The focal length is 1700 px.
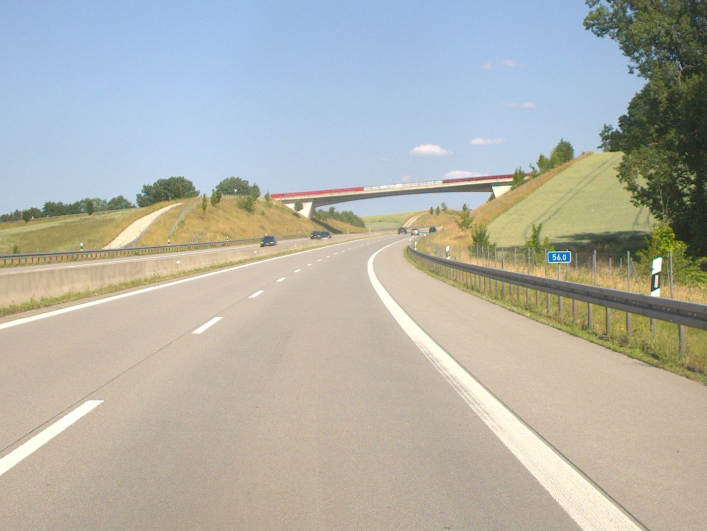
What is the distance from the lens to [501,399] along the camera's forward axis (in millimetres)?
16517

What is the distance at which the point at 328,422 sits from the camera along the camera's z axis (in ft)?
47.3

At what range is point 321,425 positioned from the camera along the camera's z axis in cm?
1409

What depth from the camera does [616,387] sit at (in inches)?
707

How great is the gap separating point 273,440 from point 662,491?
3.58m

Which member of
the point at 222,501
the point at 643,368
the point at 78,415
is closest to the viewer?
the point at 222,501

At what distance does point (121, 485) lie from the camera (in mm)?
10728

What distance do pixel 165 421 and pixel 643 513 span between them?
572 centimetres

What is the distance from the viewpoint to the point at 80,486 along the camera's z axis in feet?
34.8

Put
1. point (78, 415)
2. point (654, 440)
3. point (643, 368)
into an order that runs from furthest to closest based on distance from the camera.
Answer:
point (643, 368)
point (78, 415)
point (654, 440)

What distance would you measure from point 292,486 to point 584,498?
5.91 ft

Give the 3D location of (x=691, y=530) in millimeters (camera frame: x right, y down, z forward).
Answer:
(1806, 1406, 9112)

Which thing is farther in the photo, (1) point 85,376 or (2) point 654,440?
(1) point 85,376

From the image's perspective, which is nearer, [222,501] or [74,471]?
[222,501]

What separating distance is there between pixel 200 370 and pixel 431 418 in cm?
574

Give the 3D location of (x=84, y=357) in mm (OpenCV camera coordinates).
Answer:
(-3467, 1180, 21903)

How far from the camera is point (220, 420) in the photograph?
1448cm

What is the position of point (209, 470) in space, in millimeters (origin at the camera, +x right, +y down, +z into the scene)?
(-961, 1356, 11340)

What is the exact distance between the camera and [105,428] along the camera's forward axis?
13744 millimetres

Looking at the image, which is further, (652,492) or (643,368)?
(643,368)

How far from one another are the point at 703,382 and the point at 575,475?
7.92 meters

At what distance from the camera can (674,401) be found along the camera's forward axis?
16539mm

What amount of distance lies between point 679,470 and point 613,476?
652 millimetres
